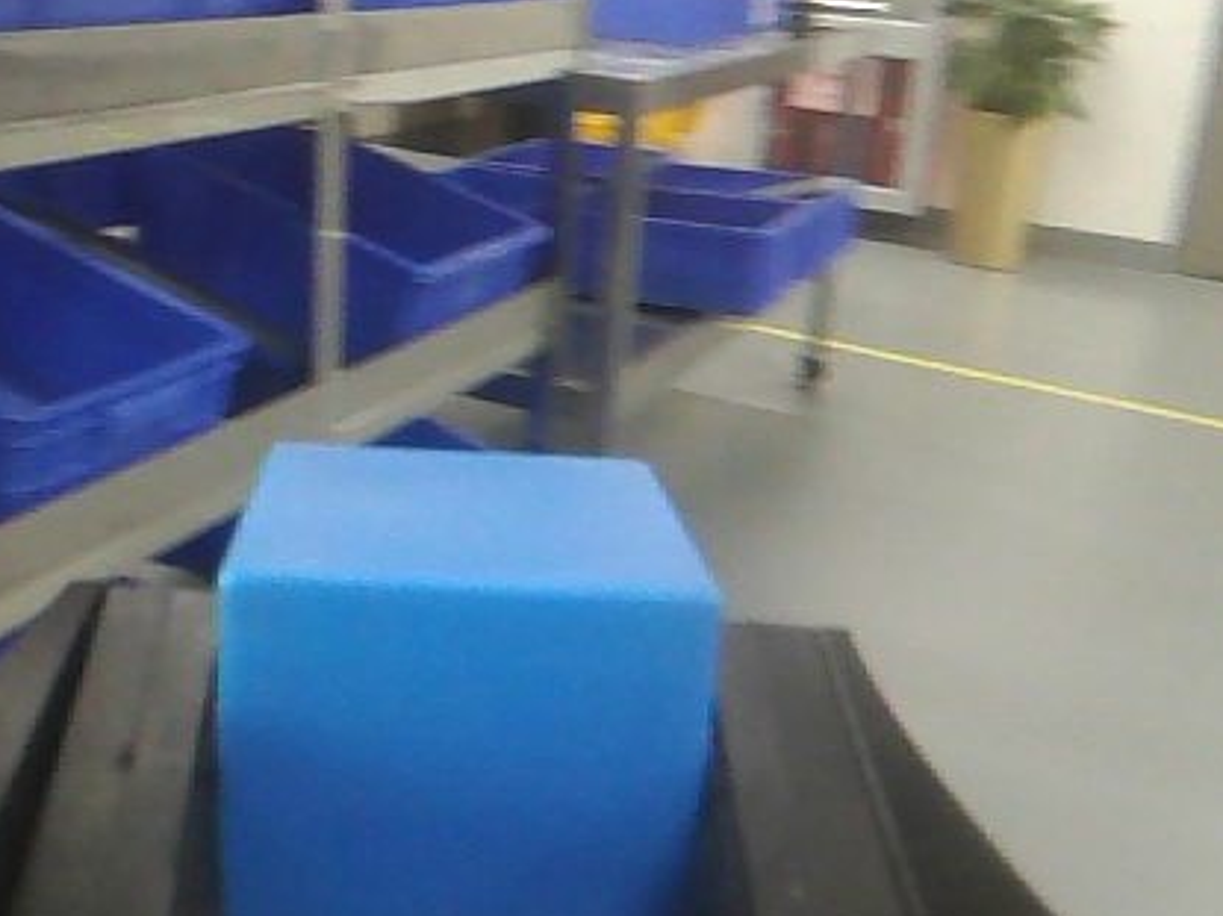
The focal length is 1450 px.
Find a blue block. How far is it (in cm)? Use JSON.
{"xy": [470, 640], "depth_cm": 9.6}
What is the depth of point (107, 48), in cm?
130.8
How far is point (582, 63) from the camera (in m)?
2.210
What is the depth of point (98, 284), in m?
1.581
